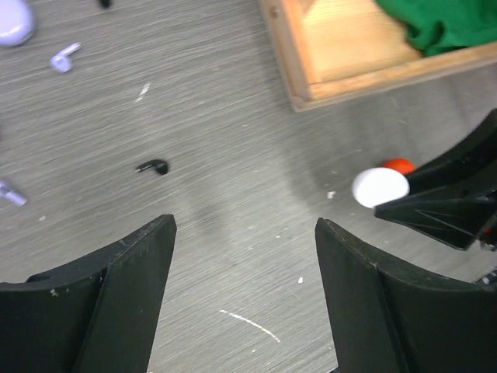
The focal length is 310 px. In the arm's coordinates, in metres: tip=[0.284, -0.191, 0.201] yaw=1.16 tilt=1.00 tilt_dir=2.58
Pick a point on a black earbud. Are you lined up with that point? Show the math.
Black earbud: pixel (159, 165)
Spot straight below the gripper: (205, 220)
Error right in the picture ≈ -0.049 m
Error up in the picture ≈ 0.055 m
Picture right, in the arm's axes = (cos(yaw), sin(yaw)) = (cos(1.16), sin(1.16)) = (0.399, 0.917)
Picture up, in the arm's axes = (-sin(yaw), cos(yaw)) = (-0.917, 0.399)
Move = error right × picture right + error up × picture up = -0.049 × (0.399, 0.917) + 0.055 × (-0.917, 0.399) = (-0.070, -0.023) m
Goal = tip + move = (0.284, -0.191) + (-0.070, -0.023) = (0.214, -0.214) m
Length of the move = √((-0.070)² + (-0.023)²) = 0.074 m
Lined up (within 0.02 m)? 0.074 ≥ 0.02, so no
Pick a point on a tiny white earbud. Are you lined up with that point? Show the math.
Tiny white earbud: pixel (60, 62)
Spot straight below the gripper: (205, 220)
Error right in the picture ≈ -0.146 m
Error up in the picture ≈ 0.150 m
Picture right, in the arm's axes = (cos(yaw), sin(yaw)) = (cos(1.16), sin(1.16)) = (0.399, 0.917)
Picture up, in the arm's axes = (-sin(yaw), cos(yaw)) = (-0.917, 0.399)
Move = error right × picture right + error up × picture up = -0.146 × (0.399, 0.917) + 0.150 × (-0.917, 0.399) = (-0.196, -0.074) m
Goal = tip + move = (0.284, -0.191) + (-0.196, -0.074) = (0.088, -0.265) m
Length of the move = √((-0.196)² + (-0.074)²) = 0.210 m
Lined up (within 0.02 m)? 0.210 ≥ 0.02, so no
